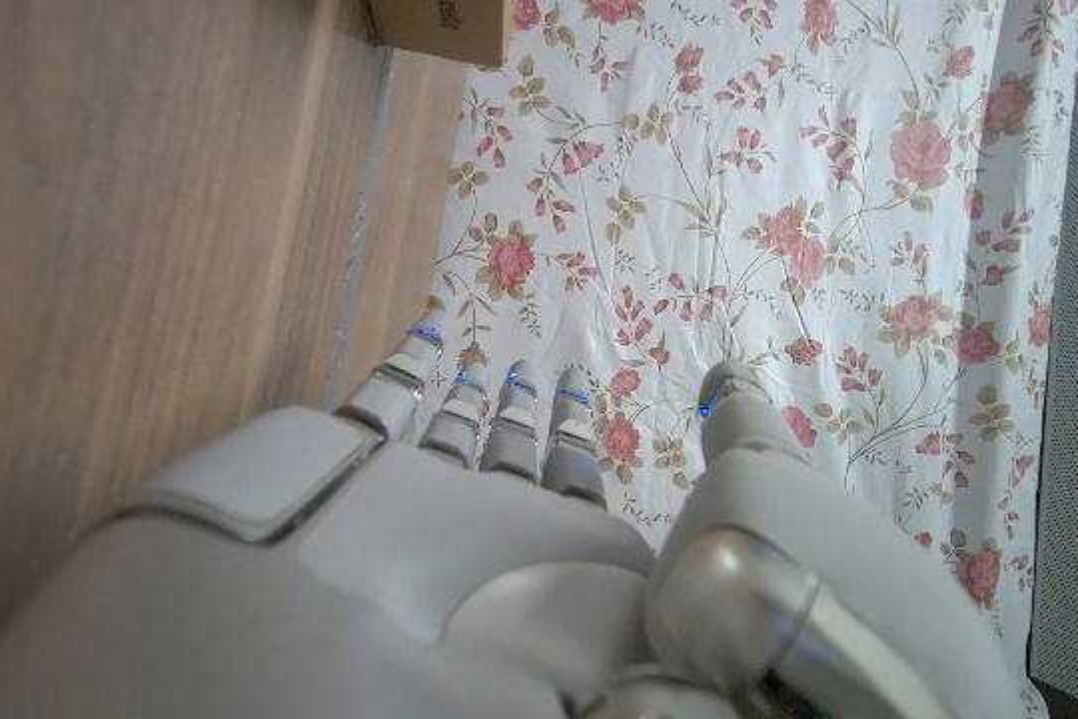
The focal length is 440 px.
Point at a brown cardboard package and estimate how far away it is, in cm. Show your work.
Pixel: (452, 28)
Endpoints: (380, 33), (508, 33)
Size in the image = 508 - 380 = 128 px
Actual size ≈ 6.7 cm
Distance = focal length * actual size / size in the image = 440 * 6.7 / 128 = 23.0 cm
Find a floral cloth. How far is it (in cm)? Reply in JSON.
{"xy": [757, 172], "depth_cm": 57.9}
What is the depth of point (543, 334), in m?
0.549
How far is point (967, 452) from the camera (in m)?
0.609
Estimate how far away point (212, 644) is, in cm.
4.7
